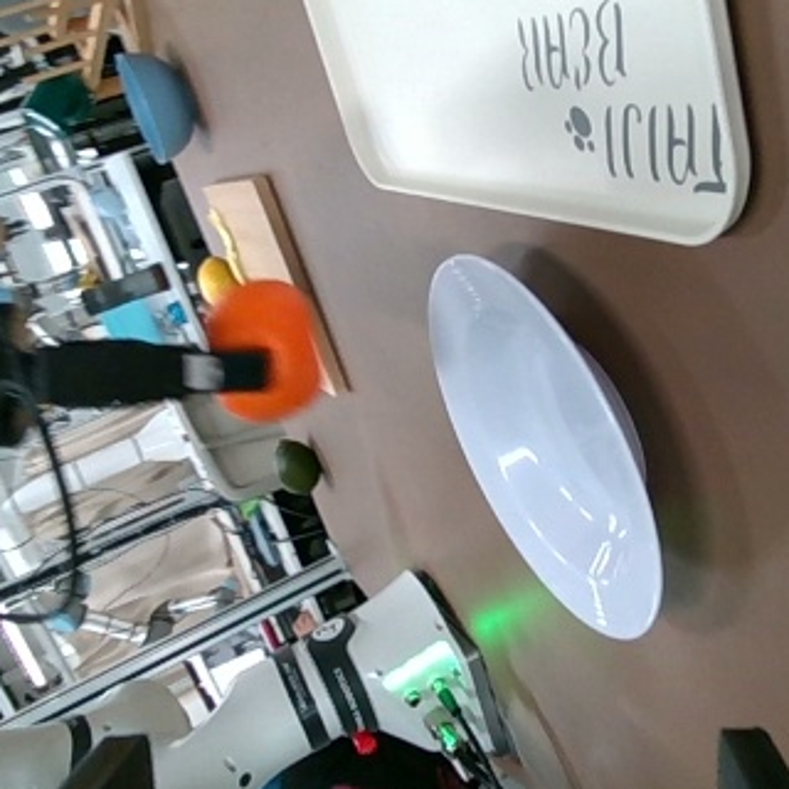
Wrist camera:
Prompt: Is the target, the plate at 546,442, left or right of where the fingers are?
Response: right

